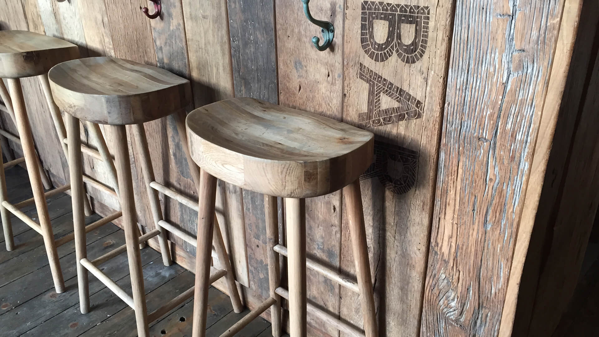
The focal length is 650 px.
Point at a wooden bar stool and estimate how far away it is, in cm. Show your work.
Pixel: (118, 109)
Opposite edges: (106, 57), (147, 335)
Size in pixels = √((147 - 106)² + (335 - 57)²) = 281 px
True size ≈ 72.8 cm
Depth = focal length × true size / size in pixels = 650 × 72.8 / 281 = 168.4 cm
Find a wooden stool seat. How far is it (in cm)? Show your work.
Pixel: (277, 148)
Opposite edges: (188, 134), (370, 162)
Size in pixels = √((370 - 188)² + (162 - 134)²) = 184 px
True size ≈ 36.9 cm
Depth = focal length × true size / size in pixels = 650 × 36.9 / 184 = 130.4 cm
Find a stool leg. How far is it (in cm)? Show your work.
Pixel: (35, 181)
Opposite edges: (12, 78), (60, 290)
Size in pixels = √((60 - 12)² + (290 - 78)²) = 217 px
True size ≈ 69.5 cm
Depth = focal length × true size / size in pixels = 650 × 69.5 / 217 = 208.2 cm
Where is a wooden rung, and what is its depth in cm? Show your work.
Pixel: (324, 271)
Opposite edges: (274, 246), (359, 289)
Size in pixels = √((359 - 274)² + (289 - 246)²) = 95 px
True size ≈ 23.8 cm
Depth = focal length × true size / size in pixels = 650 × 23.8 / 95 = 162.8 cm
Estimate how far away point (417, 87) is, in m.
1.345
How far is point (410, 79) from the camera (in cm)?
134.7
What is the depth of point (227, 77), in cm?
169.0
